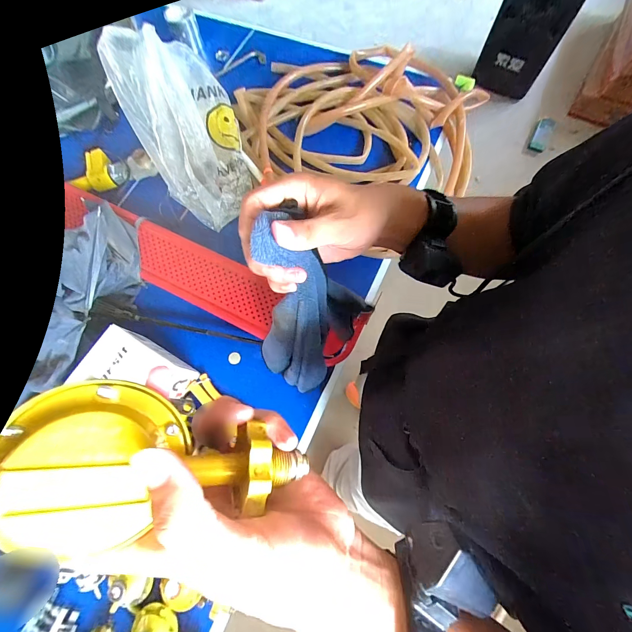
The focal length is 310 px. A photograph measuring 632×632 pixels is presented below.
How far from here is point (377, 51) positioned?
43.11 inches

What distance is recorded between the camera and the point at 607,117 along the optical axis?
6.099 feet

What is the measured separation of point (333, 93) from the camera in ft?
3.105

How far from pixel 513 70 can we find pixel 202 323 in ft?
8.546

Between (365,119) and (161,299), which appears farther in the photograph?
(365,119)

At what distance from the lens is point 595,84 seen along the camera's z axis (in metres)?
1.840

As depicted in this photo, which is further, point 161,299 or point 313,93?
point 313,93

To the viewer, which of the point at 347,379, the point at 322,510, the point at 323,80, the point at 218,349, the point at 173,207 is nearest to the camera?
the point at 322,510

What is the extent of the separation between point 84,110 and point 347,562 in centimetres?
141.6

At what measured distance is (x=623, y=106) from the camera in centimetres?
171.1

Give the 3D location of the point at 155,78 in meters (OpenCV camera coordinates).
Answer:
(-0.375, -0.555, 0.714)

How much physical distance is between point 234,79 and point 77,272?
1.041 m

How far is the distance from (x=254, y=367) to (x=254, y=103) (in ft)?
2.756

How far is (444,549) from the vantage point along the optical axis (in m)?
0.172

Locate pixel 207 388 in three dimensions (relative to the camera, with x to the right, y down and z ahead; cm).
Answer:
(-24.4, 16.2, 68.6)

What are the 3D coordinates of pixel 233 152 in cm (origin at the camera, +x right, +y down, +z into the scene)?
(-22.1, -44.1, 82.4)

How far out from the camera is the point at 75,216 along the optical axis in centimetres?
83.5

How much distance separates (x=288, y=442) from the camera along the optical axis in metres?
0.176

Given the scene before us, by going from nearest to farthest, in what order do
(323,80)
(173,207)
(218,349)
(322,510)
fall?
1. (322,510)
2. (218,349)
3. (173,207)
4. (323,80)

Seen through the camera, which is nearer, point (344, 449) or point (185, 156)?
point (185, 156)

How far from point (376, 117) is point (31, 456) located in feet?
3.480

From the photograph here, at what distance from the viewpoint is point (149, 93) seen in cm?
73.2

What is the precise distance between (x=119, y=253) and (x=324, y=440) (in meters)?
1.082
